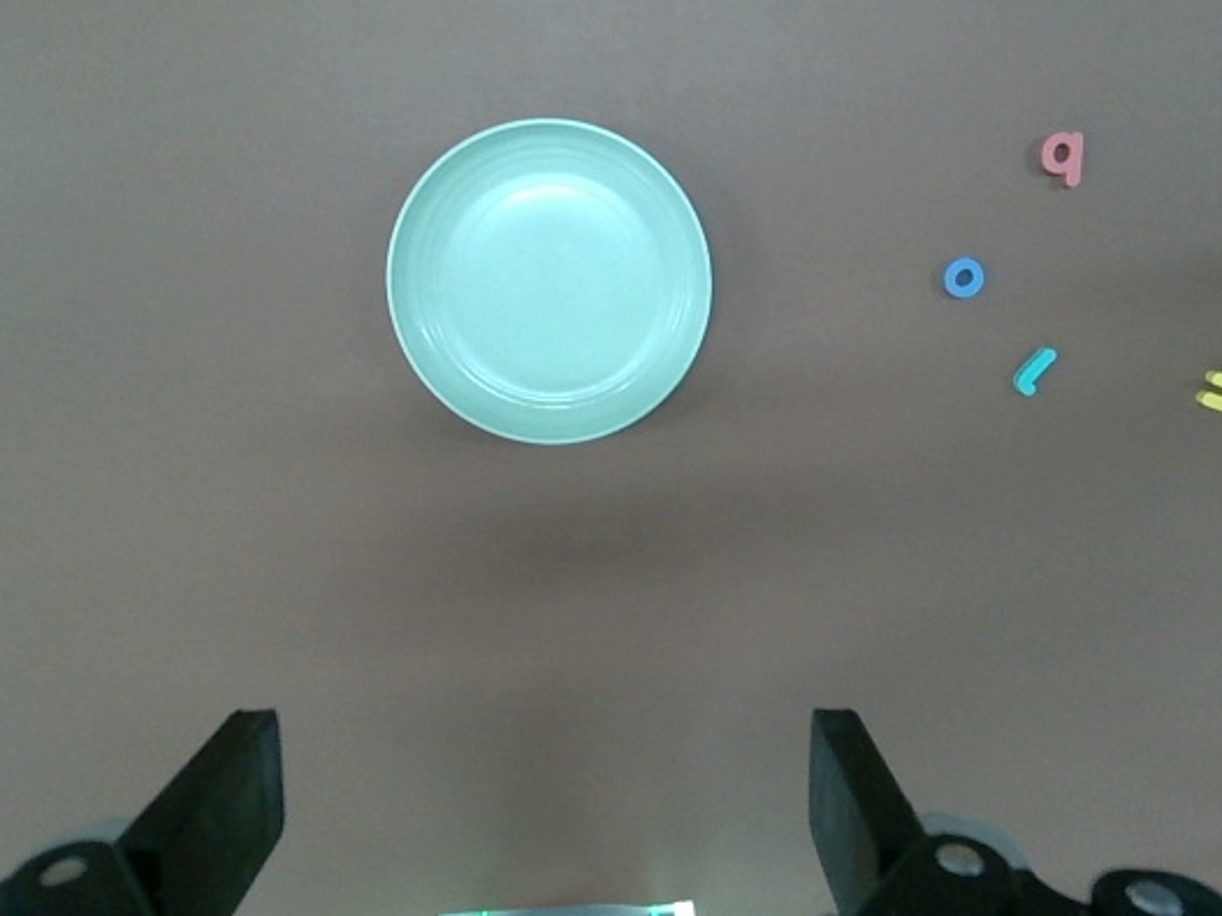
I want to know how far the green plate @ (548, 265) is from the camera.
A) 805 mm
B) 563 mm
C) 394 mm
B

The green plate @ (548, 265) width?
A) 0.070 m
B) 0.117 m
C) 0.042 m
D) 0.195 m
D

